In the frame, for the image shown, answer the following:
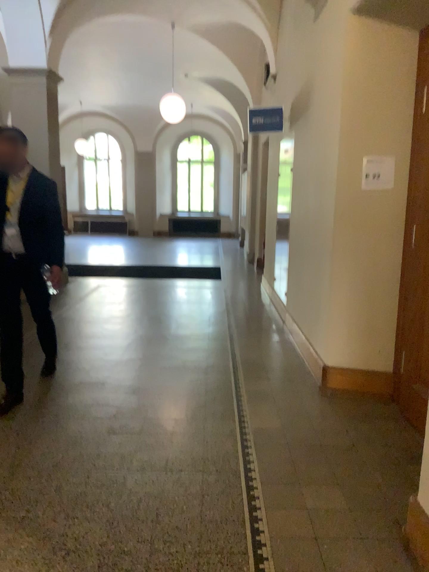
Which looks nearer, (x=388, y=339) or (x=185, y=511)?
(x=185, y=511)

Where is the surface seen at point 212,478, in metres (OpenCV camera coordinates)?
(-0.01, 1.03, 2.47)

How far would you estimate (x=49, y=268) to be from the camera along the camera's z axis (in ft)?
10.9

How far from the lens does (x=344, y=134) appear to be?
335 centimetres

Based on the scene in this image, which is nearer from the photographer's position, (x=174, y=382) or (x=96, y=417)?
(x=96, y=417)

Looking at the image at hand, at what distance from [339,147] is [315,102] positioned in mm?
807

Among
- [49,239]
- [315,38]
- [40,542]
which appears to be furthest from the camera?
[315,38]

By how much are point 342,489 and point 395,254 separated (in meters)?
1.70

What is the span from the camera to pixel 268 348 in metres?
4.61

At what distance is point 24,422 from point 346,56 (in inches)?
129

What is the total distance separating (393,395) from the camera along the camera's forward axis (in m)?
3.41

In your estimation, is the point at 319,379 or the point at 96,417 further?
the point at 319,379

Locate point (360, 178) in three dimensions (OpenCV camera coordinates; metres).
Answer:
(1.02, -0.71, 3.34)

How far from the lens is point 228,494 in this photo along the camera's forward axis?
2.34 meters

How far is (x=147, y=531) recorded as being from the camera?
208 cm

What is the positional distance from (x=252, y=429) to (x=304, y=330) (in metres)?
1.80

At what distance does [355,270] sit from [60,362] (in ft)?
8.36

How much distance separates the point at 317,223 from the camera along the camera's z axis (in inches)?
154

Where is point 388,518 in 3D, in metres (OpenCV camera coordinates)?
(0.80, 1.09, 2.18)

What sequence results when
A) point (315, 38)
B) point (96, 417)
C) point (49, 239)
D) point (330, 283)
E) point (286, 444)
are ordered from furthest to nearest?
1. point (315, 38)
2. point (330, 283)
3. point (49, 239)
4. point (96, 417)
5. point (286, 444)

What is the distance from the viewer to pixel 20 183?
3348 millimetres

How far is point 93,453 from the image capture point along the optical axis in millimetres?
2701

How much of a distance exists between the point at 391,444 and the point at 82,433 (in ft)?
6.12
